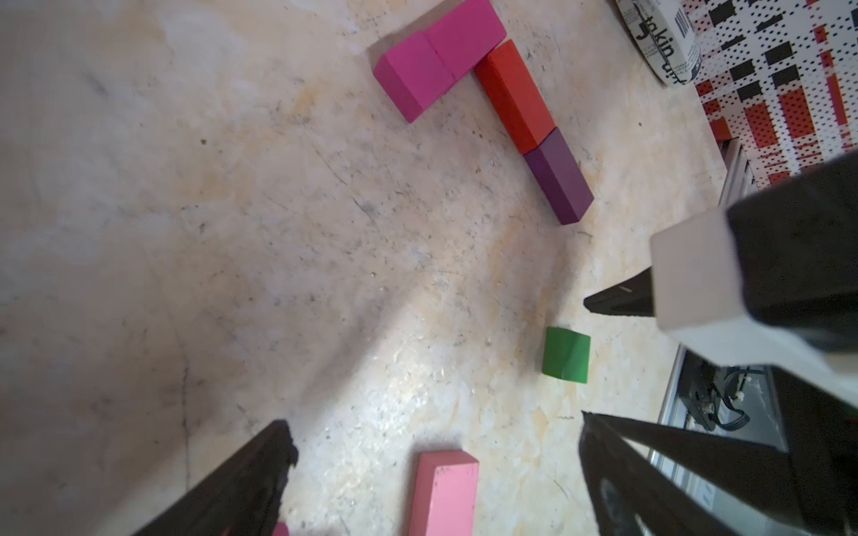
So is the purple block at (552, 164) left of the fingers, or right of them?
right
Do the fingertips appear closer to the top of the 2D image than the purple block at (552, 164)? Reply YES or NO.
NO
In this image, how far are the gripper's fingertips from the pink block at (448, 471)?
6.4 centimeters
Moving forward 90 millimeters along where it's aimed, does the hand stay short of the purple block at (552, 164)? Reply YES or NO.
YES
